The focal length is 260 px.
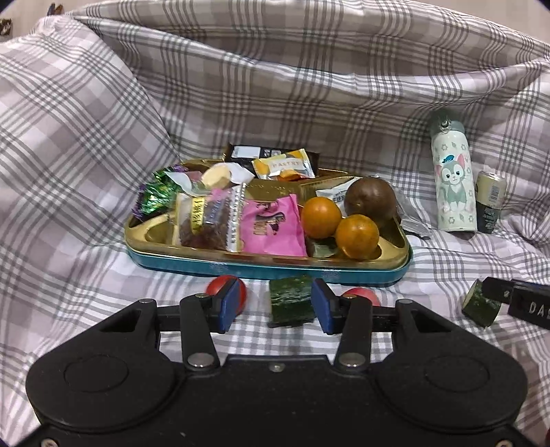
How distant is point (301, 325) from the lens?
0.194m

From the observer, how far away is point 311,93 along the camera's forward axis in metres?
0.307

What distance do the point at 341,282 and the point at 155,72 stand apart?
38.3cm

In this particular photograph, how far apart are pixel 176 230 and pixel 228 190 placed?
0.063 meters

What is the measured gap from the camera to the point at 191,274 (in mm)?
232

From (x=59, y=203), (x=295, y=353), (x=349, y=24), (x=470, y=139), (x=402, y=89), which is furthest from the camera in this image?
(x=470, y=139)

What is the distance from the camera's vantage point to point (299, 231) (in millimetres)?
238

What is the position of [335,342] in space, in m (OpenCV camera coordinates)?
(0.045, 0.092, 0.182)

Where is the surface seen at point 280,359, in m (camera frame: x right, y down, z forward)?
(0.001, 0.036, 0.061)

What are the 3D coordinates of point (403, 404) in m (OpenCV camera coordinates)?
(0.028, 0.039, 0.041)

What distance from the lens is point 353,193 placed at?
262 millimetres

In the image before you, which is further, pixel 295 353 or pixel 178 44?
pixel 178 44

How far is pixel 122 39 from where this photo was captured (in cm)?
26.2

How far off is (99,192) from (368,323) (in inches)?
11.82

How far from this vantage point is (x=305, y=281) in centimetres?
19.6

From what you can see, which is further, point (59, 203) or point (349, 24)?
point (349, 24)

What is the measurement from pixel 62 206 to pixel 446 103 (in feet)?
1.673

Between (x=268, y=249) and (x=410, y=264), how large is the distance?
155 millimetres

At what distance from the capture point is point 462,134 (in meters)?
0.302

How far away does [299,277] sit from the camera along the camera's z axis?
0.202 m

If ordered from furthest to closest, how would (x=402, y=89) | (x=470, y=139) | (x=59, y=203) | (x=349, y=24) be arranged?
(x=470, y=139)
(x=402, y=89)
(x=349, y=24)
(x=59, y=203)

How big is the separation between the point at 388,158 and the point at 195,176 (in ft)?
0.988

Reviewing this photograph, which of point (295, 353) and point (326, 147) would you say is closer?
point (295, 353)
